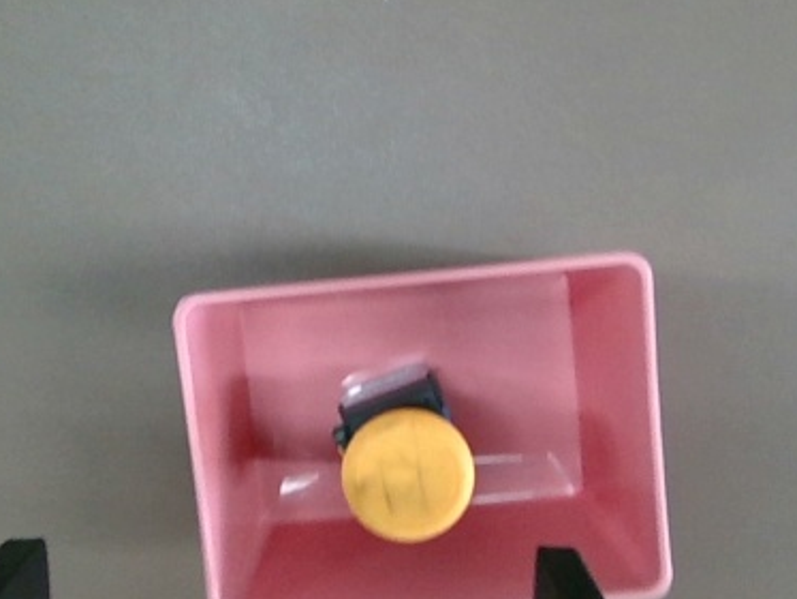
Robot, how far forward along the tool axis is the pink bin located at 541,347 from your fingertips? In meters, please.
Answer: Roughly 0.155 m.
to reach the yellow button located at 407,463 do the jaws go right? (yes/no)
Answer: yes
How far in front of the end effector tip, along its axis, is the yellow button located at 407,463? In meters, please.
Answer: About 0.074 m.
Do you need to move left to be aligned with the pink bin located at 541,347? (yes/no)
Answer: no
